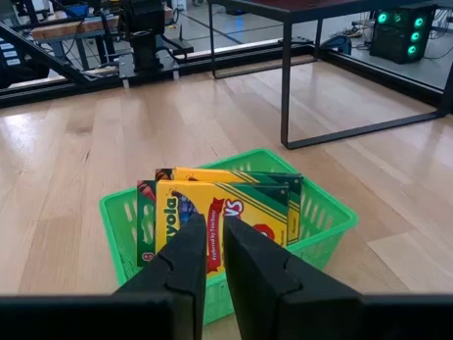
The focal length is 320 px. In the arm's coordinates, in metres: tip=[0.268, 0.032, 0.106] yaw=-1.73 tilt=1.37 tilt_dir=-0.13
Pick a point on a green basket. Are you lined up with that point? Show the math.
Green basket: pixel (218, 300)
Spot straight below the gripper: below the picture
Gap right in the picture ≈ -0.005 m
Gap up in the picture ≈ 0.046 m
Picture right, in the arm's axes = (cos(yaw), sin(yaw)) = (cos(-1.73), sin(-1.73)) = (-0.159, -0.987)
Picture up, in the arm's axes = (-sin(yaw), cos(yaw)) = (0.987, -0.159)
Move = gap right × picture right + gap up × picture up = -0.005 × (-0.159, -0.987) + 0.046 × (0.987, -0.159) = (0.046, -0.002) m
Target = tip + move = (0.268, 0.032) + (0.046, -0.002) = (0.314, 0.030) m
Length of the move = √(0.046² + (-0.002)²) = 0.046 m
Lined up (within 0.02 m)? 0.046 ≥ 0.02, so no
